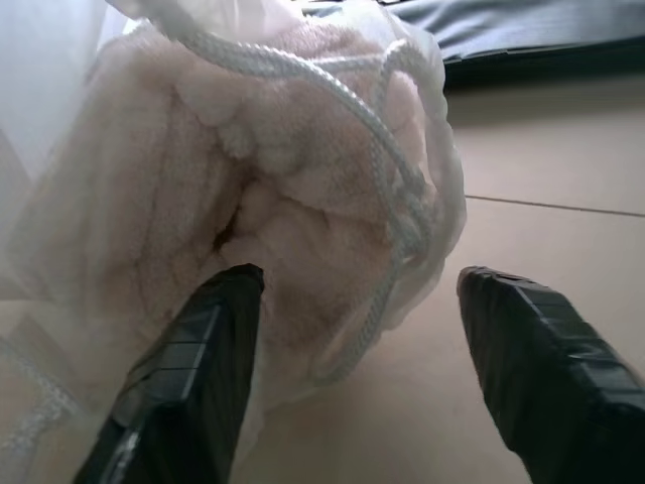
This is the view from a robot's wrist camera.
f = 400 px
The z-distance from the camera to the towel at (303, 201) is ten centimetres.
The distance from the camera to the spot at pixel (229, 329) is seven centimetres.
In camera coordinates, the spot at pixel (359, 65) has a depth of eight centimetres.
The spot at pixel (341, 87) has a depth from the camera of eight centimetres.
Seen from the camera, the spot at pixel (114, 329) lies at a depth of eleven centimetres.
